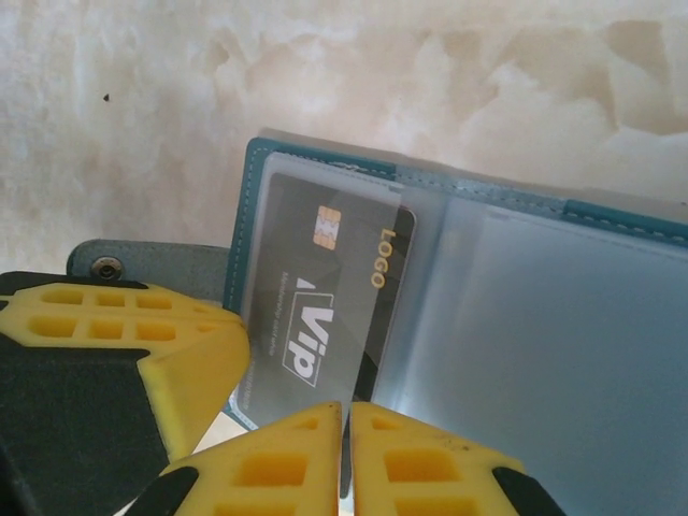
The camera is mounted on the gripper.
Query: Work out which of the surface at (302, 49) and the surface at (431, 68) is closer to the camera. Answer in JSON.
Result: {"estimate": "surface at (431, 68)"}
Query: How far off is the credit card at (324, 290) from whoever took this picture in cm? Answer in JSON.
Result: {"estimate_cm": 12.1}
Query: For this image, determine the depth of the surface at (91, 204). I need it in cm. Answer in JSON.
Result: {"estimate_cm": 22.7}
Query: What is the distance between the surface at (325, 459) and the surface at (431, 68), measured point to point in cm? Answer in JSON.
Result: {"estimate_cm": 9.5}
Query: From where this photo was taken, how far away is the surface at (325, 459) in cm? Answer in JSON.
Result: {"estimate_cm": 6.7}
Query: Estimate the camera's range to the surface at (421, 71). I need it in cm. Answer in JSON.
Result: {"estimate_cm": 11.0}
Query: which one closer to camera, the surface at (647, 240) or the surface at (317, 177)? Answer in JSON.
Result: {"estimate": "surface at (647, 240)"}
